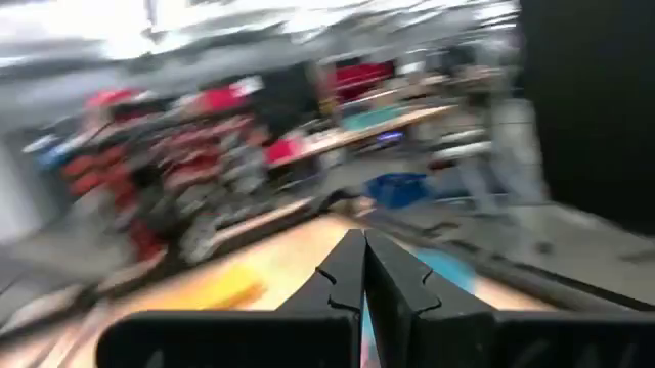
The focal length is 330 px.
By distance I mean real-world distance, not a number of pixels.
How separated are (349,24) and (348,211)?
452.8 centimetres

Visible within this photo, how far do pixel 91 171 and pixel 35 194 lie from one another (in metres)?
2.33

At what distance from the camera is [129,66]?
4.05m

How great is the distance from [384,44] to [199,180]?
142.37 inches

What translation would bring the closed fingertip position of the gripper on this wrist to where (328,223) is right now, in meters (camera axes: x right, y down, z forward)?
(-0.015, 0.073, 0.683)

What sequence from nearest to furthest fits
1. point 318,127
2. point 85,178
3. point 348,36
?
point 85,178
point 318,127
point 348,36

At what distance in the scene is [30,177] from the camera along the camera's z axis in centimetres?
381.8

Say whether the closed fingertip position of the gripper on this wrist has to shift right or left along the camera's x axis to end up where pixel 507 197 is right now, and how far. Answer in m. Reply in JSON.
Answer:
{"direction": "right", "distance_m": 1.032}

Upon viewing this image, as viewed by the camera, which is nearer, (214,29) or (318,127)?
(318,127)

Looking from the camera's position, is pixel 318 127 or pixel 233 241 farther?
pixel 318 127

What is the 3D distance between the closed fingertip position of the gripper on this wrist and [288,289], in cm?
47.0

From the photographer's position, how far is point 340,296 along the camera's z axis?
6.2 cm

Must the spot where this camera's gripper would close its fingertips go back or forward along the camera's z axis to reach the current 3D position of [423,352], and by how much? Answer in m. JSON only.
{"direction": "back", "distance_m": 0.056}

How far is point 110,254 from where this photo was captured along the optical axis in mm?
2536

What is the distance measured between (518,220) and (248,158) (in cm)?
212.4

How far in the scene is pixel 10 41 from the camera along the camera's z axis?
3.61m

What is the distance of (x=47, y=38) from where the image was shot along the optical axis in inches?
146.21

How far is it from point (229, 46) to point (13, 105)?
2537mm

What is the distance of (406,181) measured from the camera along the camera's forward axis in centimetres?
312.4

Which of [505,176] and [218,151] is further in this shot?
[218,151]

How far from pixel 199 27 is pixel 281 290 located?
4562 millimetres

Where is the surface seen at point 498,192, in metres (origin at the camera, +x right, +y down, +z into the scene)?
(0.997, 0.044, 1.940)

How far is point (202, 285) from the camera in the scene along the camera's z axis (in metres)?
0.63

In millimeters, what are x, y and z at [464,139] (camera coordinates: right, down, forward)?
(846, -288, 2076)

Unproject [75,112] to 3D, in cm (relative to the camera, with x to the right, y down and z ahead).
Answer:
(-305.4, -86.7, 391.6)

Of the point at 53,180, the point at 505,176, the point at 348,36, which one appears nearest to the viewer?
the point at 505,176

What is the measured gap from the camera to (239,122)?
2441mm
